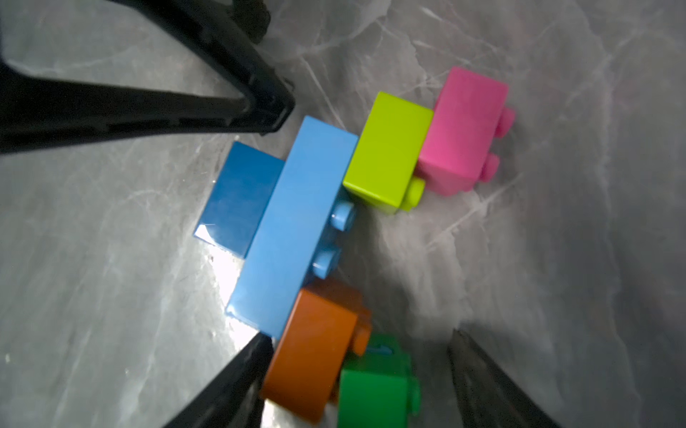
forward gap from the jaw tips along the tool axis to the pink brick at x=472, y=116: 1.6 cm.
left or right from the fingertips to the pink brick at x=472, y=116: Right.
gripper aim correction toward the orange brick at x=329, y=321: 0.7 cm left / 3.0 cm up.
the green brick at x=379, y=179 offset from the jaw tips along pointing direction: 0.8 cm.
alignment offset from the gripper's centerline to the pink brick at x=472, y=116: 3.6 cm right / 7.8 cm up.
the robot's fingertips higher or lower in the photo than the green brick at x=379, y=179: Lower.
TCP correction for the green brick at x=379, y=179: 0.7 cm right / 6.2 cm up.
